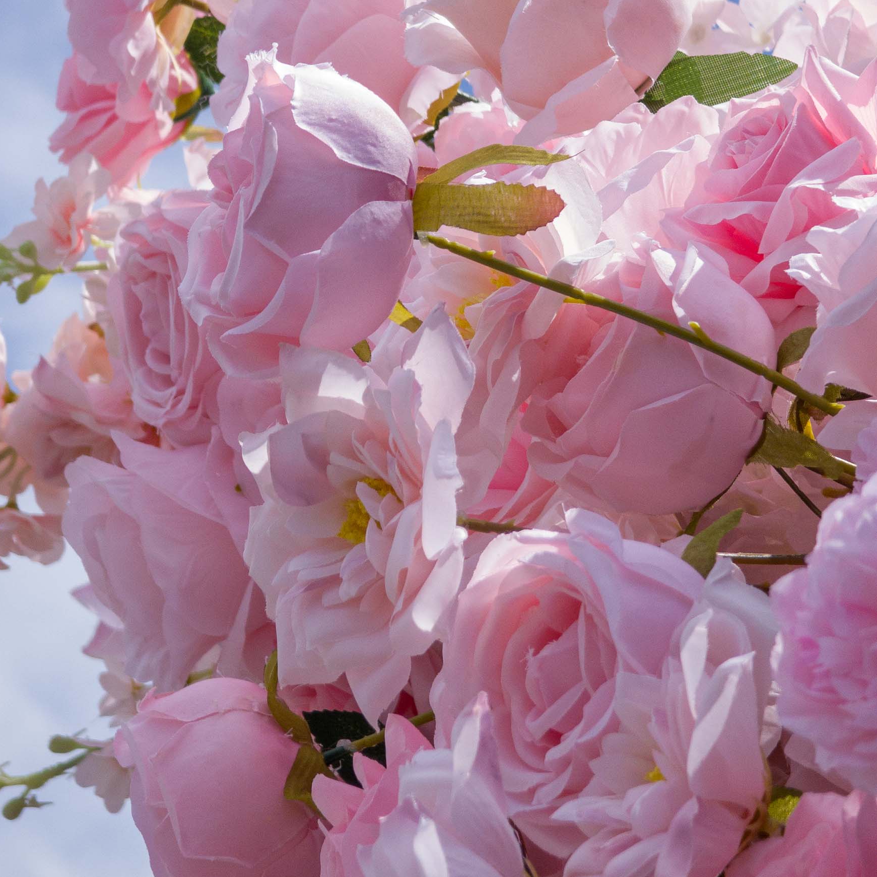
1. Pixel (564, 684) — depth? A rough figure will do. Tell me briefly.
Pixel (564, 684) sits about 39 centimetres away.
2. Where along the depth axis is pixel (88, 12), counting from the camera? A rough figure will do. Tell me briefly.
Its depth is about 70 centimetres.
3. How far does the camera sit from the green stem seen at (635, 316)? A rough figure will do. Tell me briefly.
Depth: 41 centimetres.
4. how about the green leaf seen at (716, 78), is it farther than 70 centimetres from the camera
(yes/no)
No
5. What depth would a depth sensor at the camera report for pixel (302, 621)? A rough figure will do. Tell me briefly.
It's 42 centimetres away.
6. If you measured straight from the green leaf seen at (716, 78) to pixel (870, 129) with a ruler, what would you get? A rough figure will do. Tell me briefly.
Somewhere around 12 centimetres.
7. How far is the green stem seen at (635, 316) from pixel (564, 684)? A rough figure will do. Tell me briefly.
Roughly 8 centimetres in a straight line.
